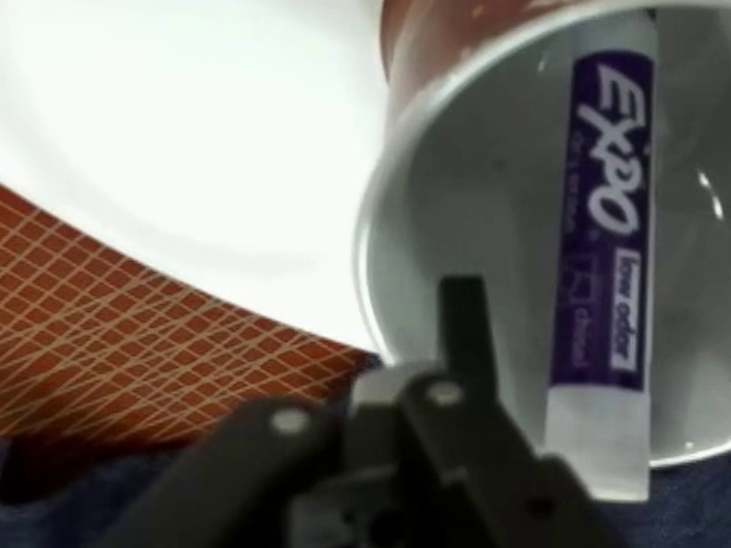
Checking: how far is point (417,9) from my camera right now in inches? Leave out the unit.
7.6
Figure out whether point (307,165) or point (613,187) is nearer the camera.
point (613,187)
Looking at this photo, what's the depth of point (639,444) in inches? Leave out the unit.
6.5
At what distance from the camera does the marker at (606,211) appear in inches? Leave out the unit.
6.8
Tell me how far it is between point (307,165) and point (613,187). Report lengths in inches. Leave out the unit.
4.0
please estimate depth for point (625,406)
Report lengths in inches. Leave out the unit.
6.5
